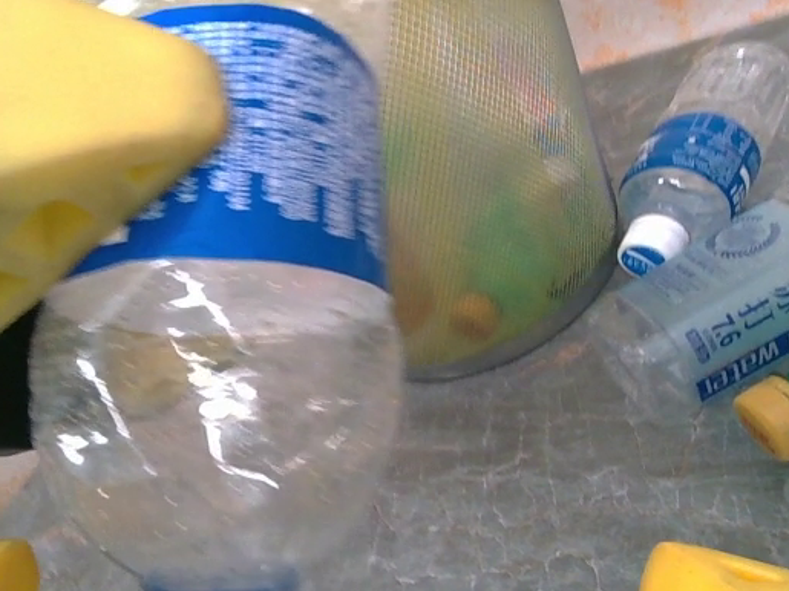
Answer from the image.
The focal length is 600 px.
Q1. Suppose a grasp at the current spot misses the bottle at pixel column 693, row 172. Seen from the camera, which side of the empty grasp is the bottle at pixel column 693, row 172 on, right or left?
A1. right

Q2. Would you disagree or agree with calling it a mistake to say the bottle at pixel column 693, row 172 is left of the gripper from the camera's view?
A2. agree

